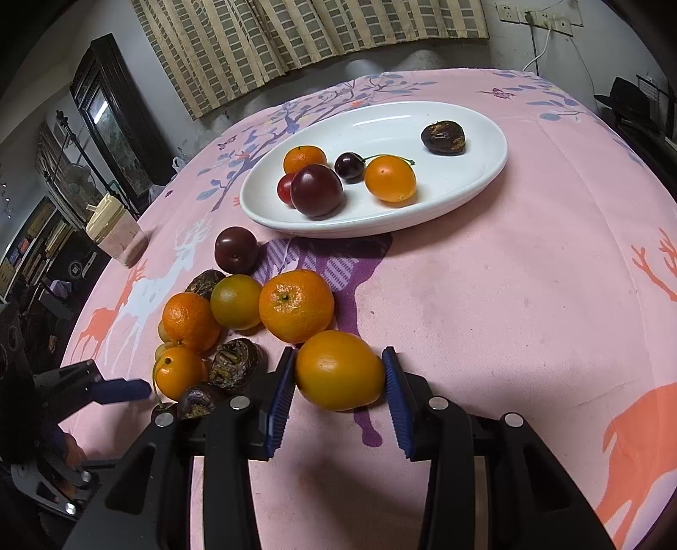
If this photo were flipped upside down, would the dark plum appear above the orange kumquat?
No

If a horizontal line sweeps down the photo from its top edge, which would it touch first, the orange kumquat or the dark plum?
The dark plum

If a background remover erased everything farther away than the nearer of the orange kumquat and the dark plum, would the orange kumquat be erased?
No

